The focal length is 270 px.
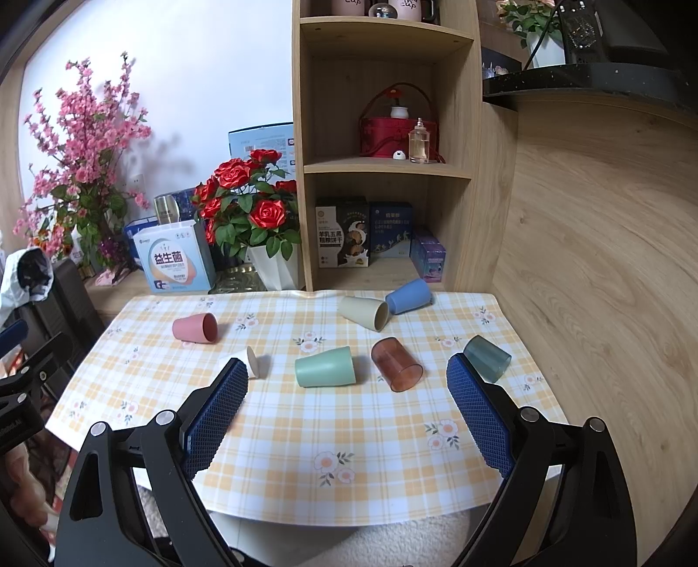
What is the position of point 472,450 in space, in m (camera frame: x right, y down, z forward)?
(0.215, 0.270, 0.356)

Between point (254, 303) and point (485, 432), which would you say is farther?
point (254, 303)

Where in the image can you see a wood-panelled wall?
(589, 261)

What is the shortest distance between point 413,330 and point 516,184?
0.470m

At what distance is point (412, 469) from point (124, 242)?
1337mm

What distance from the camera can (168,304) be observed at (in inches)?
28.45

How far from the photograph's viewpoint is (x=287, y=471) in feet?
1.125

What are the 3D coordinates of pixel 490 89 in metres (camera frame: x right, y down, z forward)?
(0.335, -0.459, 0.421)

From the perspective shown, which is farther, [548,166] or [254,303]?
[254,303]

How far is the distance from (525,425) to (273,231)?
63.2cm

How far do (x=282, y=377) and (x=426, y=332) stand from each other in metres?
0.347

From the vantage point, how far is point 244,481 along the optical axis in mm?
319

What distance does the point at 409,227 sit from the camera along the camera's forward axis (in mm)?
946

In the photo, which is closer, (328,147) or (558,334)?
(558,334)

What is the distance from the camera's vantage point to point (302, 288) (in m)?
0.804

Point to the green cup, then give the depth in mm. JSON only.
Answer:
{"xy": [325, 366], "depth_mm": 465}

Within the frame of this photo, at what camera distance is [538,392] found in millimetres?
433

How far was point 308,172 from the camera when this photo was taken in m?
0.569

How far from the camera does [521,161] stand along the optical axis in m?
0.512
